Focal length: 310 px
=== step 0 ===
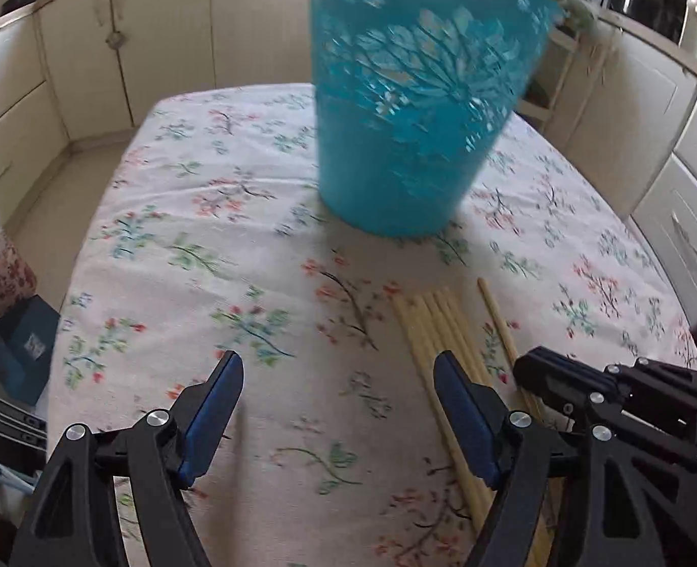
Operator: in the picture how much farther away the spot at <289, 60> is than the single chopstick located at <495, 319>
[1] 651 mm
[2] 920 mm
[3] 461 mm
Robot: [1]
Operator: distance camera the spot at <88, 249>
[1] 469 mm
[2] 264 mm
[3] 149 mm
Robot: [3]
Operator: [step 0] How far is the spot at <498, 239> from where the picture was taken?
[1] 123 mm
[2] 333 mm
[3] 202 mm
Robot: [3]
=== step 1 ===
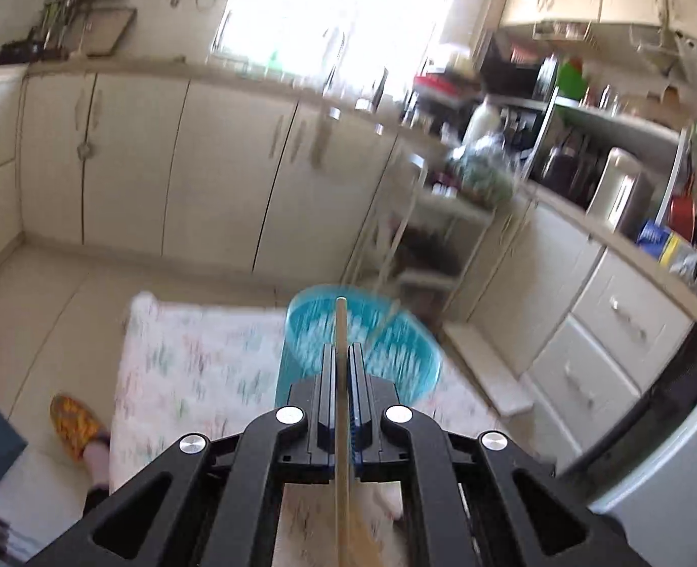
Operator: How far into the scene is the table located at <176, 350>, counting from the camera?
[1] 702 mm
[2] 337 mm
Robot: [2]
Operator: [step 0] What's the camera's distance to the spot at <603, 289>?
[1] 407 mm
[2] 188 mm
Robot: [2]
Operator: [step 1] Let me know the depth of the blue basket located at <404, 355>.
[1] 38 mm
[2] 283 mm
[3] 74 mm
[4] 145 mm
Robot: [2]
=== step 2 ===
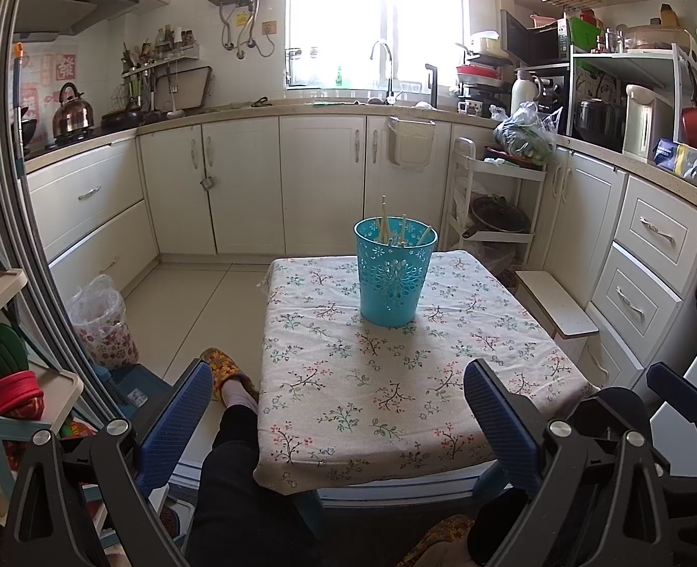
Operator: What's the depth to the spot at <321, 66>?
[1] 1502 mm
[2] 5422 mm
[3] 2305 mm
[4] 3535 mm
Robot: [1]
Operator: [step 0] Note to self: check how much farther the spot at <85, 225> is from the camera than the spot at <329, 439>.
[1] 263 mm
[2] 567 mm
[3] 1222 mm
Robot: [2]
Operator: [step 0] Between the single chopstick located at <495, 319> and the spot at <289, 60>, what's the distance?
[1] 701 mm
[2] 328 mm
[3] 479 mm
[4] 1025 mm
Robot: [4]
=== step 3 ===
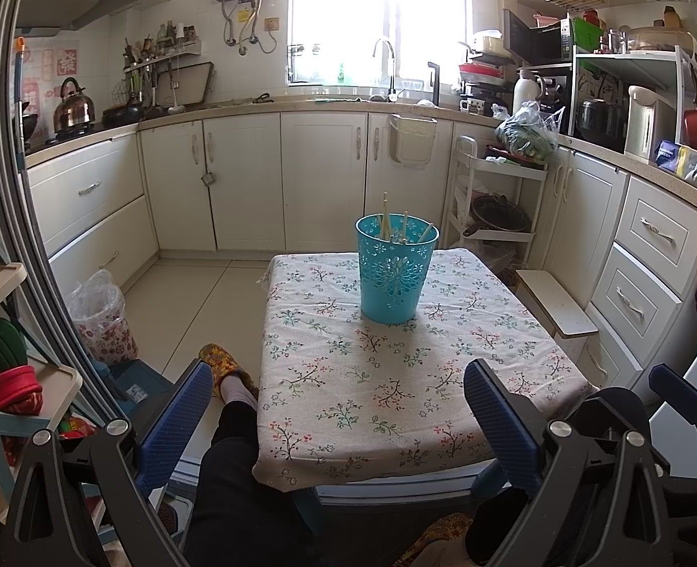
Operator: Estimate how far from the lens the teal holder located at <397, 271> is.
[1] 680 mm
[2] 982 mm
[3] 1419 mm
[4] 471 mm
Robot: [4]
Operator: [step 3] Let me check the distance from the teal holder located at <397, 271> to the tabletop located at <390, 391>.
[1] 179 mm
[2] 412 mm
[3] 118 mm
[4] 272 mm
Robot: [1]
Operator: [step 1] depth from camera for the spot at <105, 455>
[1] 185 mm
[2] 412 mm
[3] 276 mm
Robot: [2]
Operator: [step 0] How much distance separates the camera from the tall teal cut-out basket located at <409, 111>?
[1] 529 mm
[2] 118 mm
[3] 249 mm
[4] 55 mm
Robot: [2]
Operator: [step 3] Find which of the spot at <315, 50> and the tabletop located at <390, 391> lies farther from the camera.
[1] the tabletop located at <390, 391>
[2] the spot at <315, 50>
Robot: [2]
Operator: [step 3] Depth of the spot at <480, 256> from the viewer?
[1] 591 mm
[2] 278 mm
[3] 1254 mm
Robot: [3]
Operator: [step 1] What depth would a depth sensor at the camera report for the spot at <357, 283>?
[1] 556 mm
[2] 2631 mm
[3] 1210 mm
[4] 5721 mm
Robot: [3]
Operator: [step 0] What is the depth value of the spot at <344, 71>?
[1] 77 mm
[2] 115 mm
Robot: [2]
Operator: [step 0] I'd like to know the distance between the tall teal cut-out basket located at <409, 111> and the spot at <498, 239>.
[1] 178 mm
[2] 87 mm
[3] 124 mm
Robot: [3]
